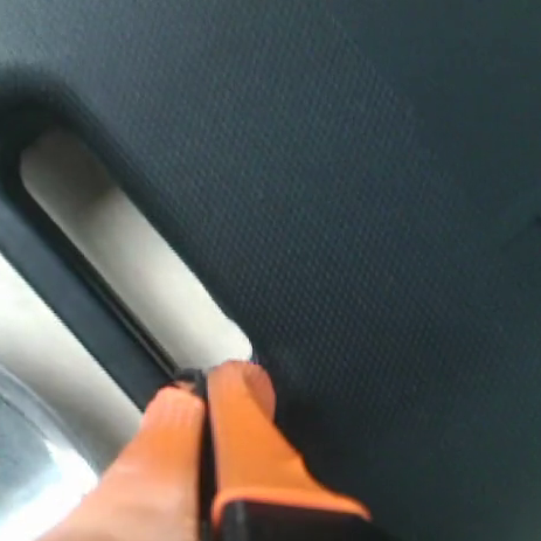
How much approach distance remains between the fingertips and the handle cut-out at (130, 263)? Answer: 85 millimeters or so.
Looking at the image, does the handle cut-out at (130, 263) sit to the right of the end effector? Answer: no
